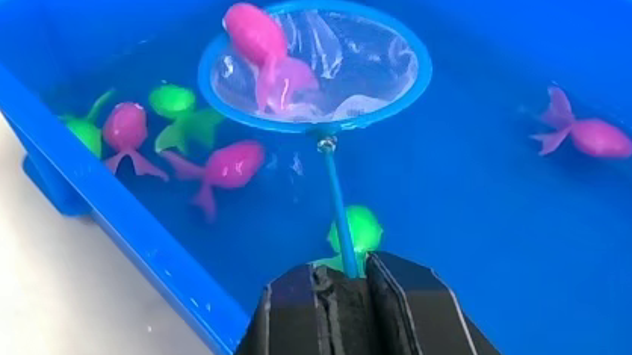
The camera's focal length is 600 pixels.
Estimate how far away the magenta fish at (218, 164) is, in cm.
24.0
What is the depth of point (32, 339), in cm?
23.2
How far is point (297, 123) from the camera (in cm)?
18.6
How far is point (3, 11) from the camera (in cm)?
21.5
